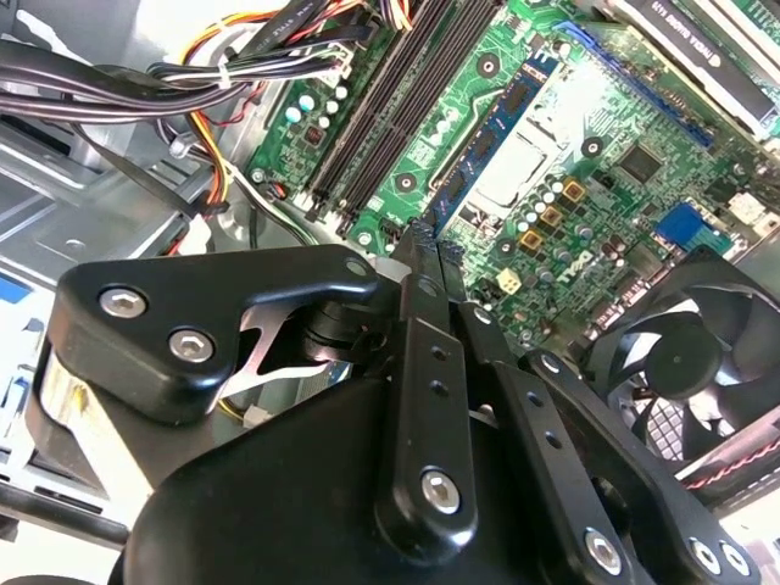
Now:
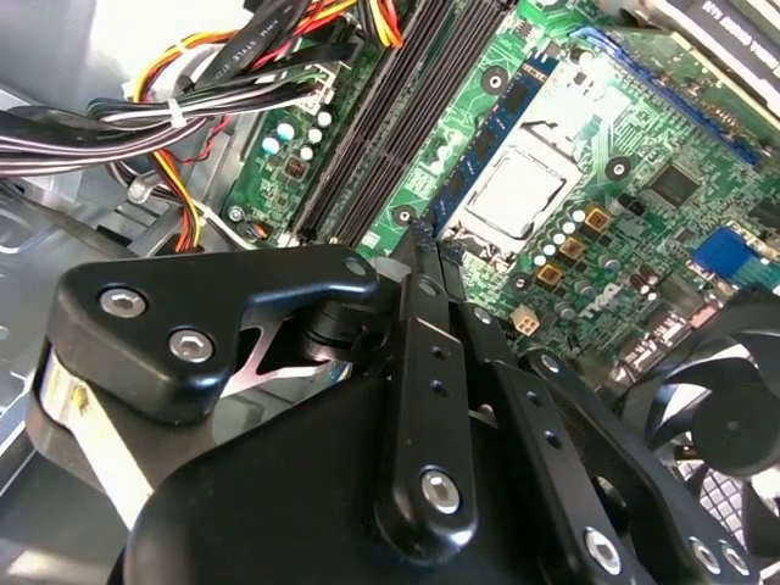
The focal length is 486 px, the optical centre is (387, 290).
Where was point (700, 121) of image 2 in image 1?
[661, 107]
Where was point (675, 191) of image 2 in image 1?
[641, 169]
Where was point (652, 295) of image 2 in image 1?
[620, 261]
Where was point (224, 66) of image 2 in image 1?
[265, 40]
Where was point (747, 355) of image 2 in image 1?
[697, 309]
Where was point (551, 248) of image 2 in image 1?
[533, 215]
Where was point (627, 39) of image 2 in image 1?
[598, 33]
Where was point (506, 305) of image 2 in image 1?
[493, 268]
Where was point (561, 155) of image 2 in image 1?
[543, 133]
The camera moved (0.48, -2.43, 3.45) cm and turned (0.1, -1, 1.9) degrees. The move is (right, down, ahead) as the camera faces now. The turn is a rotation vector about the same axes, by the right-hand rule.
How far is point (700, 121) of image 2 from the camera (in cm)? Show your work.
Same point in image 1: (661, 107)
Lens distortion: small
Corrected for the turn = (661, 107) rotated by (-0.1, 1, -1.9) degrees = (666, 97)
Disparity in x = 666 - 700 = -34 px
Pixels from centre = 666 - 387 = 279 px
Depth = (focal length × move right - pixels from centre × move ahead) / disparity = (486 × 0.48 - 279 × 3.45) / (-34) = (233.28 - 962.55) / (-34) = -729.27 / (-34) = 21.4 cm
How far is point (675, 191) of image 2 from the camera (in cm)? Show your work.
Same point in image 1: (641, 169)
Lens distortion: small
Corrected for the turn = (641, 169) rotated by (-0.1, 1, -1.9) degrees = (648, 160)
Disparity in y = 160 - 191 = -31 px
Pixels from centre = 160 - 290 = -130 px
Depth = (focal length × move down - pixels from centre × move ahead) / disparity = (486 × (-2.43) - (-130) × 3.45) / (-31) = (-1180.98 - (-448.5)) / (-31) = -732.48 / (-31) = 23.6 cm
